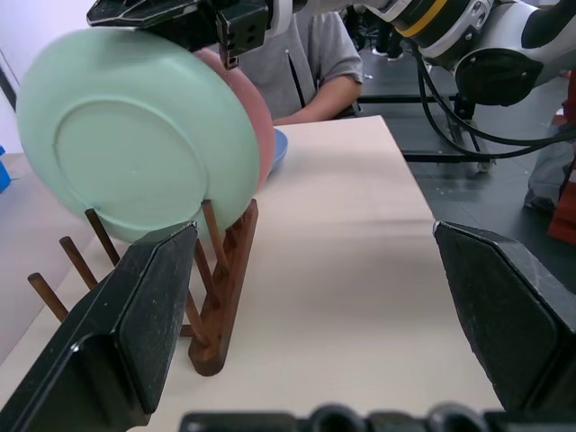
> Less than 80 inches between the lens and the person at pixel column 316, row 53? (Y/N)
Y
> Let me know the depth of the spot at column 268, row 397. (in inches)
about 9.1 inches
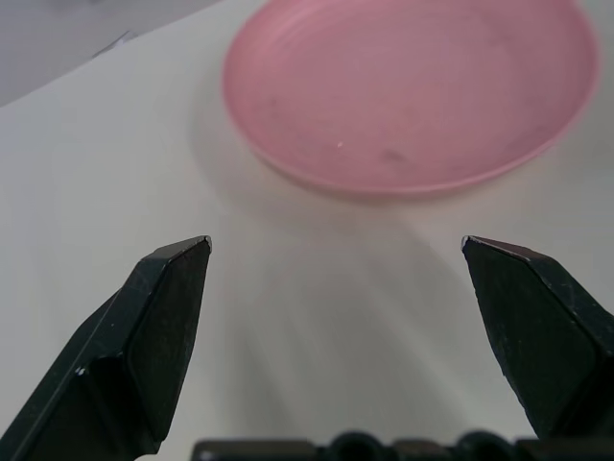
> Less than 4 inches between the lens and the pink plate at pixel column 413, row 87? (Y/N)
N
> Let me know the depth of the spot at column 524, row 287. (in inches)
about 3.0 inches
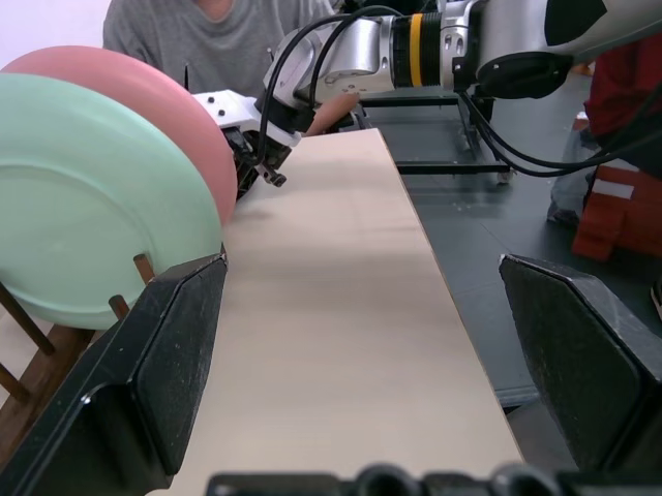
> Less than 16 inches between the lens and the green plate at pixel column 93, row 196? (Y/N)
Y
> Let me know the depth of the spot at column 402, row 66. (in inches)
about 13.3 inches
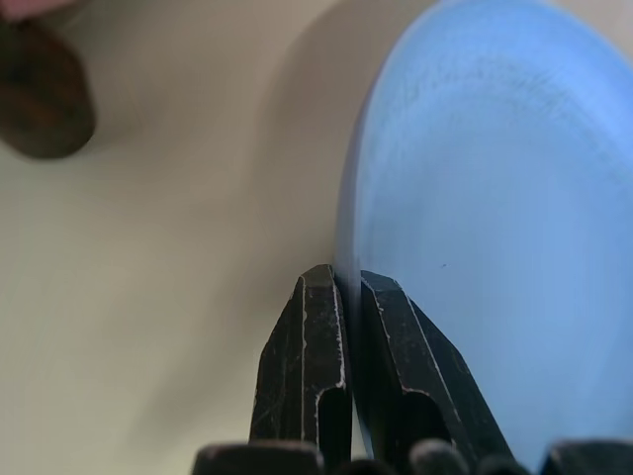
> Less than 10 inches between the lens and the spot at column 272, row 93? (Y/N)
Y
> Let me know the depth of the blue plate at pixel column 494, row 199. (in inches)
about 5.4 inches
